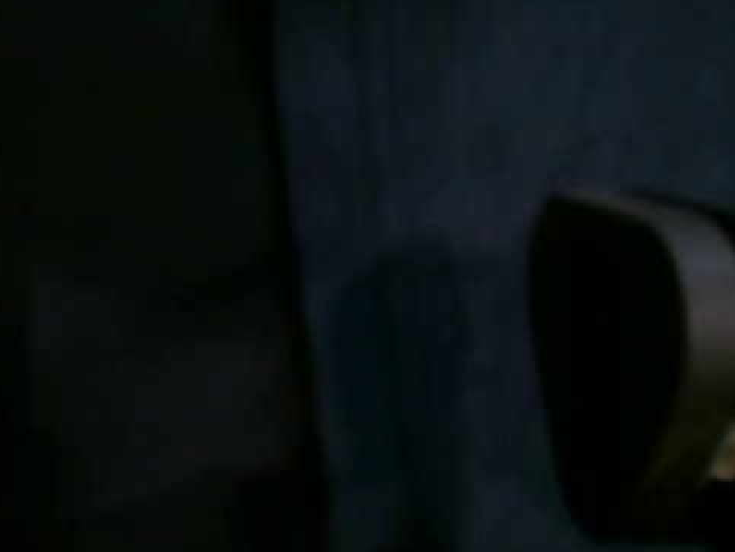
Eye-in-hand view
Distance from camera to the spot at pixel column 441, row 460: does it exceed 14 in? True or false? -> False.
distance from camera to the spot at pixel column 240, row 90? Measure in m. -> 0.138 m.
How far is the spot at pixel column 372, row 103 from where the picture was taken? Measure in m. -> 0.142 m.
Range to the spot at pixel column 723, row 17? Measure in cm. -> 15.3 cm.
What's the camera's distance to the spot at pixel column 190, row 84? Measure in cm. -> 13.6 cm.
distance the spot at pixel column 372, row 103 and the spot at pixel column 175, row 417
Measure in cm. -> 6.3 cm.
